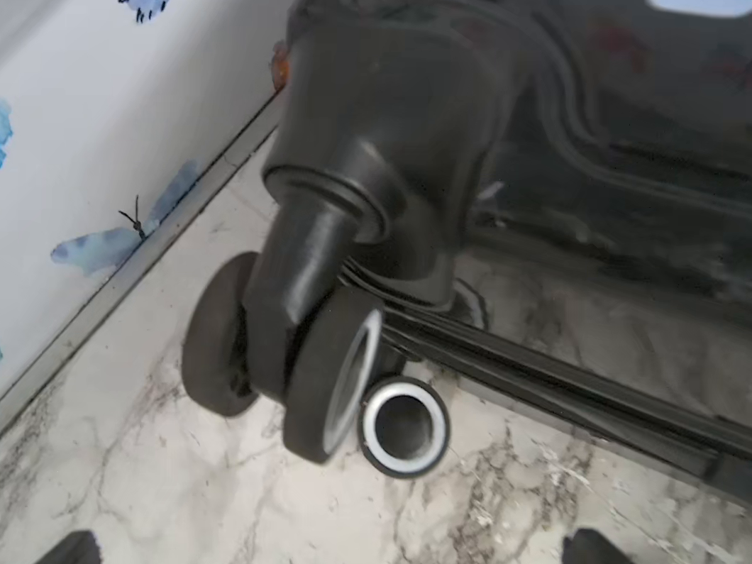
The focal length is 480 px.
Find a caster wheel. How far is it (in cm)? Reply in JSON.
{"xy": [217, 385], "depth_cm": 15.6}
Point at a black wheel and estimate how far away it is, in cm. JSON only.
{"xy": [406, 423], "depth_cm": 30.0}
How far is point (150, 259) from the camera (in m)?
0.400
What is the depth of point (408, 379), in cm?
30.3
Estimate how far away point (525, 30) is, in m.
0.127
